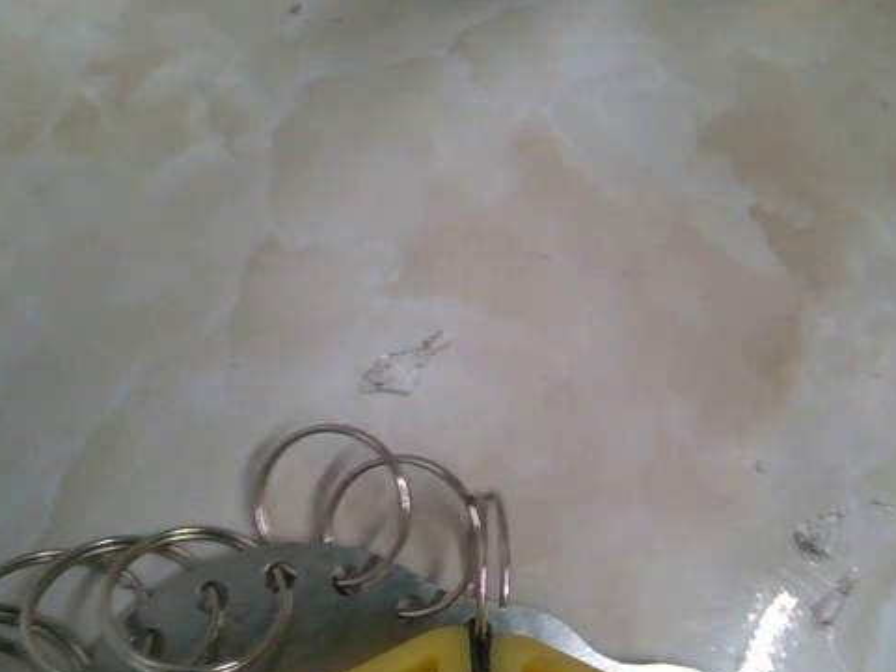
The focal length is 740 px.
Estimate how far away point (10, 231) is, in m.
0.11
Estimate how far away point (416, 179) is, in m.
0.13
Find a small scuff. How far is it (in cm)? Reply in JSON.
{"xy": [395, 373], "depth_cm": 11.5}
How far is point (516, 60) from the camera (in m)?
0.14
